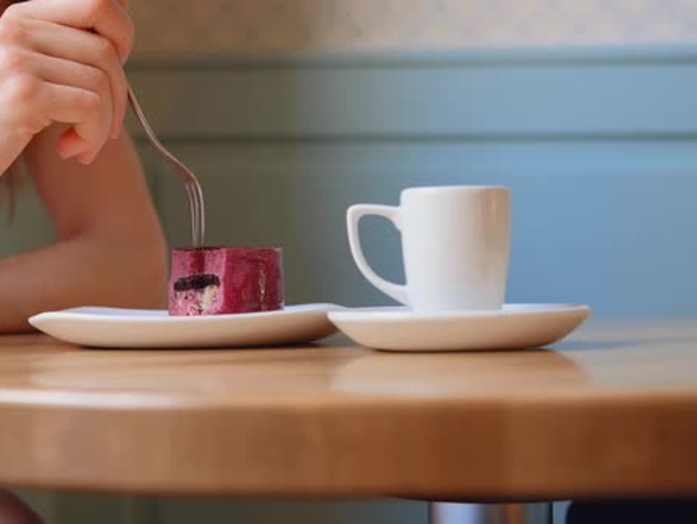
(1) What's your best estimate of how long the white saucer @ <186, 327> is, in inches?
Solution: around 6.4in
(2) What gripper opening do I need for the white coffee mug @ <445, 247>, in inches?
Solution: around 2.6in
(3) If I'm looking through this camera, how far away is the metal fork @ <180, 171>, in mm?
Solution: around 1181mm
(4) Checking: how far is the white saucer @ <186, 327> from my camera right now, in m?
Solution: around 0.999m
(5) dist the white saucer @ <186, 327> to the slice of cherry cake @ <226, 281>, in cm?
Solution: around 7.2cm
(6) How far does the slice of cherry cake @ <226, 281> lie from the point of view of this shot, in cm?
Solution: around 106.3cm
